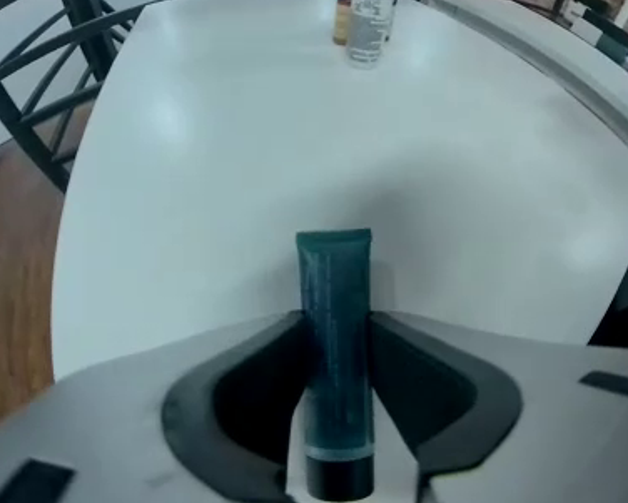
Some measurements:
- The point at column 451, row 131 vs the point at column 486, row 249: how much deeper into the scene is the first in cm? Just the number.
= 4.2
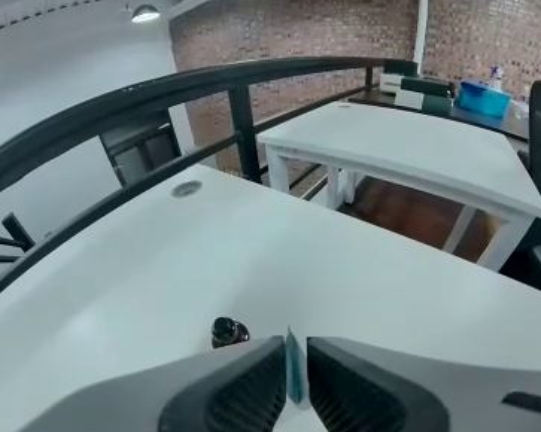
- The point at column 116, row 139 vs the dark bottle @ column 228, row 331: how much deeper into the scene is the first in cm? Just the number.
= 453.2
